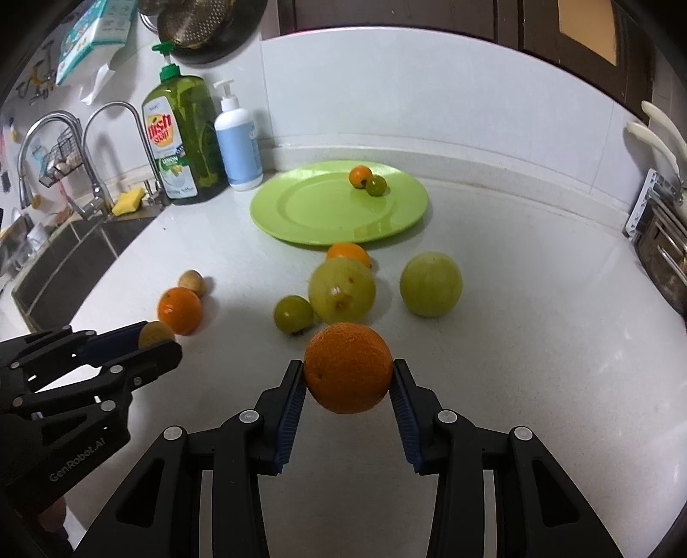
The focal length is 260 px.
Q: Which lies at a shorter distance from the camera: the surface at (196, 329) or the surface at (448, 222)? Use a full sentence.
A: Between the surface at (196, 329) and the surface at (448, 222), the one more in the foreground is the surface at (196, 329).
Q: What's the camera depth reading for the surface at (525, 394)? Roughly is fine. Use a full sentence.
A: From where the picture was taken, the surface at (525, 394) is about 153 millimetres away.
Q: Estimate the real-world distance between the surface at (341, 448) and the surface at (196, 329). Roughly is fine. Use a full sentence.
A: distance from the surface at (341, 448) to the surface at (196, 329) is roughly 156 millimetres
Q: So how far away from us is the surface at (341, 448) in this picture? Roughly is fine. Tell me briefly.
A: The surface at (341, 448) is at a depth of 142 millimetres.
Q: Of the surface at (297, 172) and the surface at (408, 353), which lies nearer to the camera? Use a full sentence.
A: Looking at the surface at (297, 172) and the surface at (408, 353), what sits nearer the lens is the surface at (408, 353).
Q: Distance of the surface at (443, 247) from the lens? Roughly is fine. Use a full sentence.
A: Looking through the camera, the surface at (443, 247) is about 265 millimetres away.
